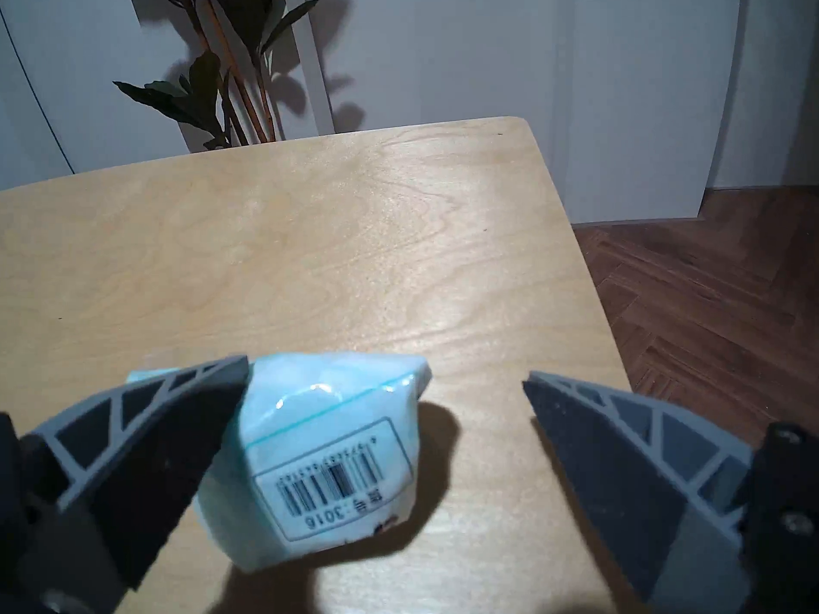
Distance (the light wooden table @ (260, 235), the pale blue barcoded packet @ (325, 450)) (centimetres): 18.3
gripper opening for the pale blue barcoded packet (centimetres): 4.9
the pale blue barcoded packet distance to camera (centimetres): 9.6
